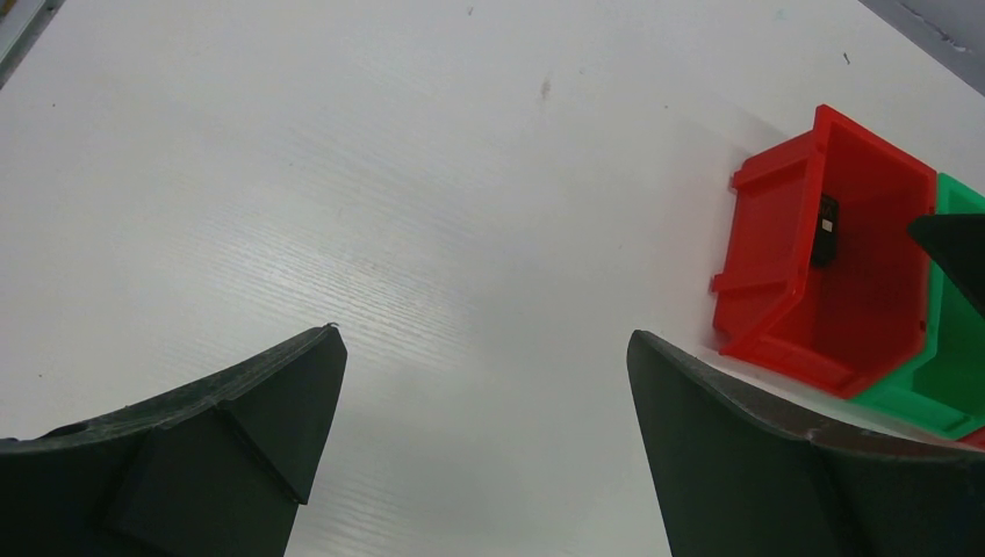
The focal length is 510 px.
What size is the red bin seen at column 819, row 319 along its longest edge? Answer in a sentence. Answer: The true length of the red bin seen at column 819, row 319, not its pixel size, is 18.4 cm.
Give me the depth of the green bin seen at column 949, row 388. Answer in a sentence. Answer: Relative to the camera, the green bin seen at column 949, row 388 sits at a depth of 41.3 cm.
